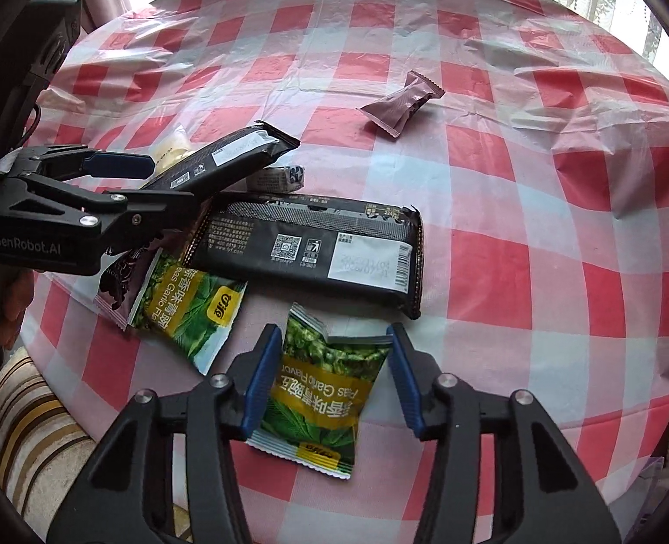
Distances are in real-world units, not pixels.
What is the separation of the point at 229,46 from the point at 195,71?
0.061 meters

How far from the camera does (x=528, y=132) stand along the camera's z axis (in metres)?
0.178

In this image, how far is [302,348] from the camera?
10.9cm

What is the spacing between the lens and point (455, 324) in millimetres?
126

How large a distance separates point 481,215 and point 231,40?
0.405 metres

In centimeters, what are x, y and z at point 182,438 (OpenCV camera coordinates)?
(-8.2, 9.1, 10.8)

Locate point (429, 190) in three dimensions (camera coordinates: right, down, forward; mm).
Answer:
(61, -52, 160)

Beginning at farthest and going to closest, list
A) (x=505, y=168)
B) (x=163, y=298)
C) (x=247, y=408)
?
(x=505, y=168) > (x=163, y=298) > (x=247, y=408)

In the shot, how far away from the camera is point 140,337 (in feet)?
0.433

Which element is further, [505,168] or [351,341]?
[505,168]

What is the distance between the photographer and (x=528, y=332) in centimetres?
12.0

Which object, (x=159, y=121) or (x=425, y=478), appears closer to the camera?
(x=425, y=478)

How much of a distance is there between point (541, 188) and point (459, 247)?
0.105 metres

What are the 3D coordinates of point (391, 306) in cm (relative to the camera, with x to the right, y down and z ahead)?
(2.8, 1.7, 13.2)

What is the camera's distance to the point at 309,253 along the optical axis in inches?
5.13

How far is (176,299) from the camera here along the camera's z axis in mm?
129

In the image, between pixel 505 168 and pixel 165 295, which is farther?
pixel 505 168

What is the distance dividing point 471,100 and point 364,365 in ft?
0.828

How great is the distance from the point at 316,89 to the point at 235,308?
0.215 metres

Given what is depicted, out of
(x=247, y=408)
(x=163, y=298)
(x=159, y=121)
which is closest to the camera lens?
(x=247, y=408)

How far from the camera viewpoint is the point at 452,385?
2.93 inches

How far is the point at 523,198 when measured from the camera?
0.154m

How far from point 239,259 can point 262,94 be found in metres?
0.195
